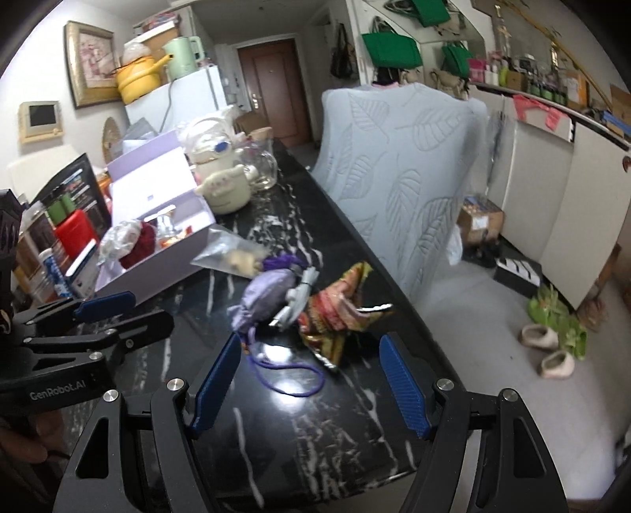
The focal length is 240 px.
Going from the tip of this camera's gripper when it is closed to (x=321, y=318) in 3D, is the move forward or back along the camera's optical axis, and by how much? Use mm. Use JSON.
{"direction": "forward", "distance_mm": 58}

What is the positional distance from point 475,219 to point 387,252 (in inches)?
43.96

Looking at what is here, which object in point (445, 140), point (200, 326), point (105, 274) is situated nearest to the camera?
point (200, 326)

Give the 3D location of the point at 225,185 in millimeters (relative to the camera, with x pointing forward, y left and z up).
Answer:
(397, 152, 149)

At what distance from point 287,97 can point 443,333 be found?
12.782 ft

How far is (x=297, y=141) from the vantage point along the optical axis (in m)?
3.70

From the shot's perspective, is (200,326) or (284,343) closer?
(284,343)

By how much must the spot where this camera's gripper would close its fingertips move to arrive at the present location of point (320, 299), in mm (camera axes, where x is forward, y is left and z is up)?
(67, -7, 12)

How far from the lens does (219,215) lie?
46.2 centimetres

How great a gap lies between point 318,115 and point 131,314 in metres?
3.89

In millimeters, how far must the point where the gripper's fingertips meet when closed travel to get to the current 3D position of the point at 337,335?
67

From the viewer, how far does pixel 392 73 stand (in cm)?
137.4

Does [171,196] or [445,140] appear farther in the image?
[171,196]

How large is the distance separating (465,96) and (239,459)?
107.22 inches

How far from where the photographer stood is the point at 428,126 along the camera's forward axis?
31.6 centimetres

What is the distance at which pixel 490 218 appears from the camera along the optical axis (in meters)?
1.16

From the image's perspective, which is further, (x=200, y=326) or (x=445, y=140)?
(x=445, y=140)

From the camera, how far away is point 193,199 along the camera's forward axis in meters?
0.47

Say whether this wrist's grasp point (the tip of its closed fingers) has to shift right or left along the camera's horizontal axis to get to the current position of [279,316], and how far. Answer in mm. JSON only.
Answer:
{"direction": "left", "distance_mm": 28}

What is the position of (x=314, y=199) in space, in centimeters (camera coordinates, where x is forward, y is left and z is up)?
(44.3, -0.8, 13.0)

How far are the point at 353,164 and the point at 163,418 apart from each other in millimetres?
563

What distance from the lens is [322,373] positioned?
0.643 ft

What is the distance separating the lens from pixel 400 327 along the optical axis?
0.715ft

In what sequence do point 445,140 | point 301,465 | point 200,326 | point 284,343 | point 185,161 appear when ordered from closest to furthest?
point 301,465 → point 284,343 → point 200,326 → point 445,140 → point 185,161

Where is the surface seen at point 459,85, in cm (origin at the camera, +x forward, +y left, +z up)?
(146.1, -139.9, 172.8)

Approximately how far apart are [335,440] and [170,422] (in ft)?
0.47

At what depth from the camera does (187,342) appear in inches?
9.53
